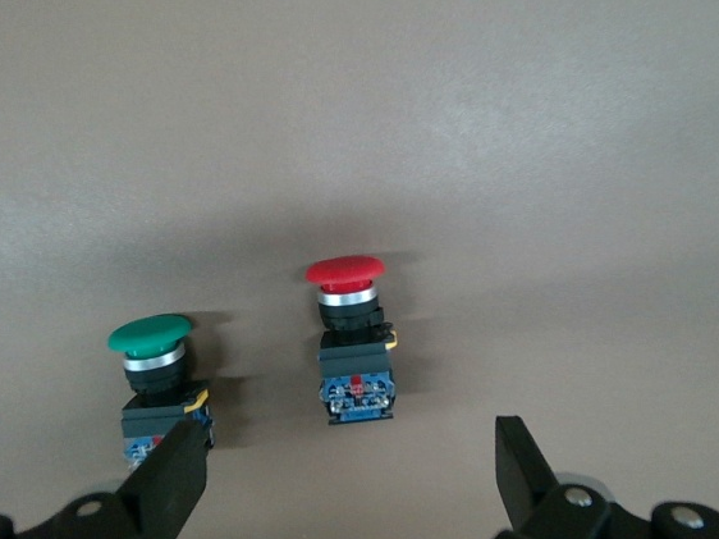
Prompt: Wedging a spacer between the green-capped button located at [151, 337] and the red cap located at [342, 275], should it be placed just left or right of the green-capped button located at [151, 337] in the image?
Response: right

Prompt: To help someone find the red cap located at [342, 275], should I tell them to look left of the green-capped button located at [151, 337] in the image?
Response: no

